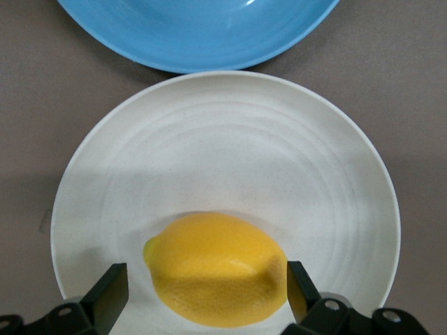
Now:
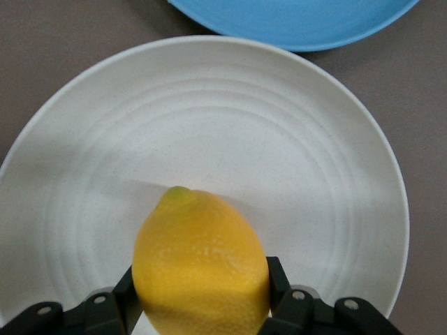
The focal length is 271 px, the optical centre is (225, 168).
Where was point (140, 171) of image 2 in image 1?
[153, 195]
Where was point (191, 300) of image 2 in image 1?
[205, 290]
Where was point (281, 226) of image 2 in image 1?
[283, 212]
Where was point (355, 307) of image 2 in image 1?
on the gripper
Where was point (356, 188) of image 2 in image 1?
[340, 165]
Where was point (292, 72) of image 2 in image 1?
[250, 83]
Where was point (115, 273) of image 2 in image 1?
hidden
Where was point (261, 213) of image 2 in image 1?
[262, 206]
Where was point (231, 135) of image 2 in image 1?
[218, 146]
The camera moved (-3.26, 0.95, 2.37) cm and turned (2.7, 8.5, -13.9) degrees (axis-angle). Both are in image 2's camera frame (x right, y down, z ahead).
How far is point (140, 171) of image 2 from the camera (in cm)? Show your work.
Match in image 1: (153, 195)
Lens distortion: small
With the camera's turn undone = (153, 195) rotated by (-2.7, -8.5, 13.9) degrees = (101, 185)
Parallax in x = 101 − 140 = -39 px
Pixels from centre = 101 − 225 = -124 px
Depth = (focal length × move right − pixels from centre × move ahead) / parallax = (271 × (-3.26) − (-124) × 2.37) / (-39) = (-883.46 − (-293.88)) / (-39) = -589.58 / (-39) = 15.1 cm
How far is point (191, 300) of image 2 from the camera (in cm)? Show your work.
Match in image 1: (205, 290)
Lens distortion: small
With the camera's turn undone = (205, 290) rotated by (-2.7, -8.5, 13.9) degrees = (131, 296)
Parallax in x = 131 − 191 = -60 px
Pixels from centre = 131 − 225 = -94 px
Depth = (focal length × move right − pixels from centre × move ahead) / parallax = (271 × (-3.26) − (-94) × 2.37) / (-60) = (-883.46 − (-222.78)) / (-60) = -660.68 / (-60) = 11.0 cm
